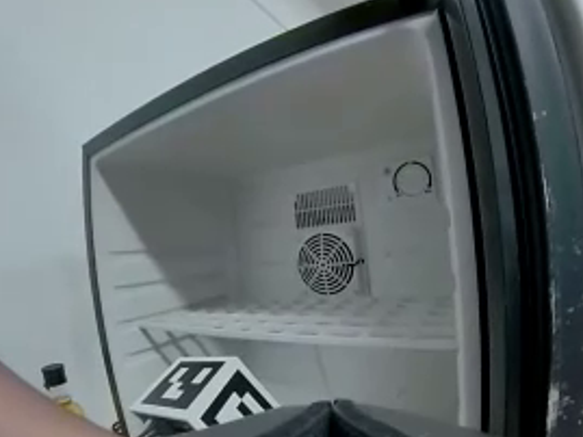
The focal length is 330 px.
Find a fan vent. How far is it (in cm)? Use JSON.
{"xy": [330, 260], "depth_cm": 39.3}
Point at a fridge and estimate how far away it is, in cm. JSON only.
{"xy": [534, 195], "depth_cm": 10.2}
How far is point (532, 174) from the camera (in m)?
0.101
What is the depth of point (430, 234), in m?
0.345
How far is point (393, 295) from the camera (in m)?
0.363
